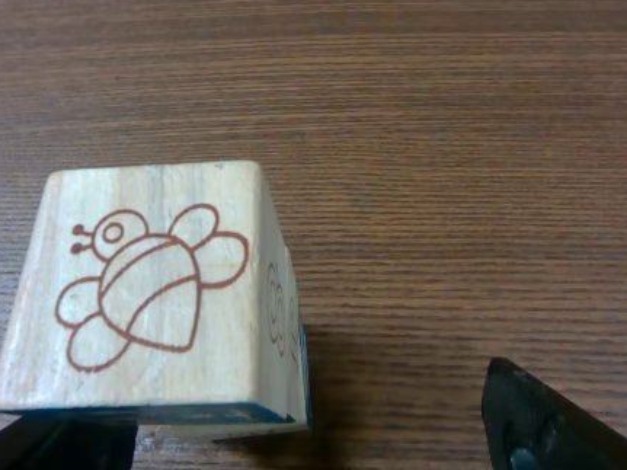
in-plane offset from the gripper's centerline to the block at pixel (154, 336) ... left 1.9 cm, up 3.3 cm
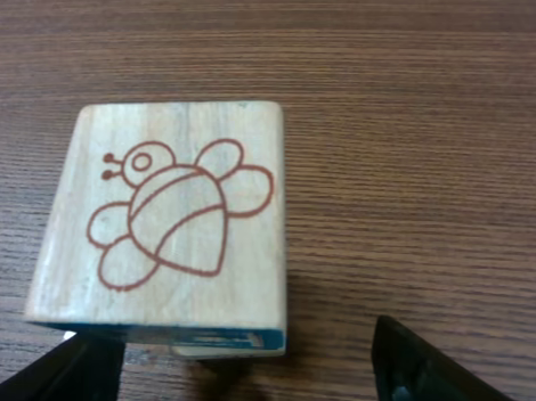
in-plane offset from the gripper's centerline to the block at pixel (160, 268) ... left 1.1 cm, up 4.4 cm
